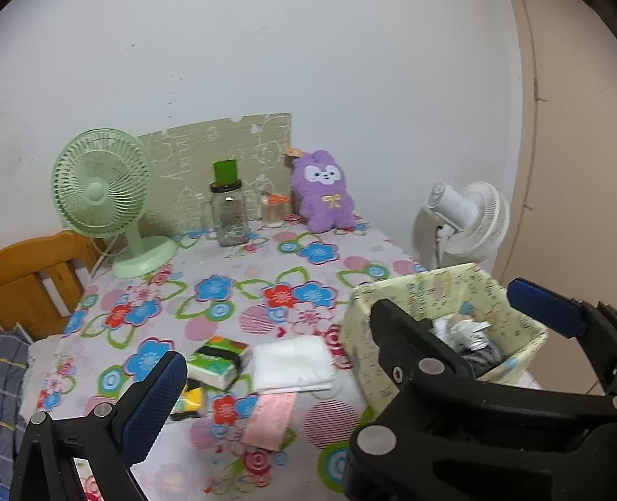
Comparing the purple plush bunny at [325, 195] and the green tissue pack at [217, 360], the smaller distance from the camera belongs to the green tissue pack.
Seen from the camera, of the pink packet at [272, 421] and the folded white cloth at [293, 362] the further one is the folded white cloth.
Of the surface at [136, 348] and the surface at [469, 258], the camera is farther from the surface at [469, 258].
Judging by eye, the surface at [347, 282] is 17.8 in from the camera.
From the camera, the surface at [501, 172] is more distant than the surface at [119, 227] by 20.8 in.
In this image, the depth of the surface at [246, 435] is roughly 8.3 in.
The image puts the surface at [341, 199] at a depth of 24.6 in.
